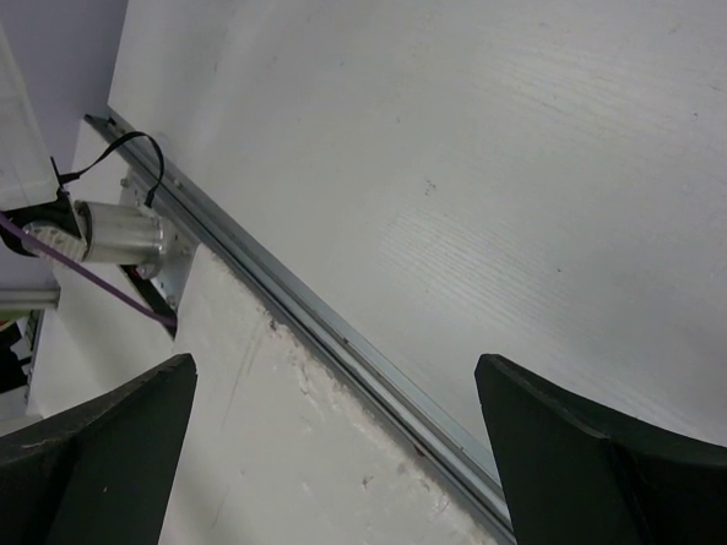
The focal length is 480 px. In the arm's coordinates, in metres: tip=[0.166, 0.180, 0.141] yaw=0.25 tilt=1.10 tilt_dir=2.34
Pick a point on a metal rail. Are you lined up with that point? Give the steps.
Metal rail: at (455, 453)
Spot straight below the gripper: (534, 342)
Error right in the picture: about -0.051 m
Error up in the picture: about -0.070 m
Picture right, in the arm's axes = (cos(yaw), sin(yaw)) = (cos(0.25), sin(0.25)) = (0.969, 0.247)
Picture up, in the arm's axes = (-sin(yaw), cos(yaw)) = (-0.247, 0.969)
Move = error right * picture right + error up * picture up = -0.051 * (0.969, 0.247) + (-0.070) * (-0.247, 0.969) = (-0.032, -0.080) m
Target = tip + move = (0.166, 0.180) + (-0.032, -0.080) = (0.134, 0.100) m
Length of the move = sqrt((-0.032)^2 + (-0.080)^2) = 0.086 m
Lined up (within 0.02 m)? 0.086 >= 0.02, so no
